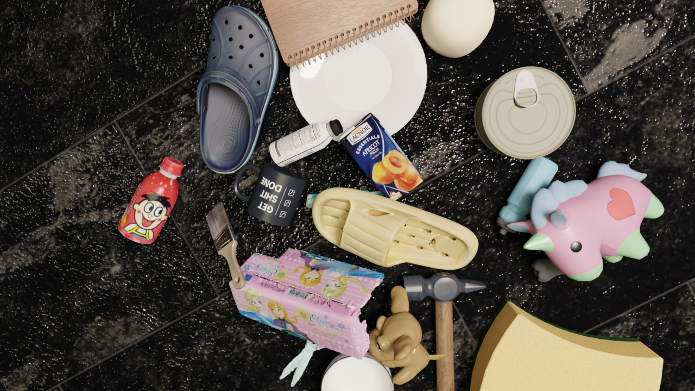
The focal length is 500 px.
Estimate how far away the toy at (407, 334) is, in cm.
74.1
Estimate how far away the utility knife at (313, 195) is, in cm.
79.0
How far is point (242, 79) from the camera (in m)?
0.70
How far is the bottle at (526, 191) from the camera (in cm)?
75.8
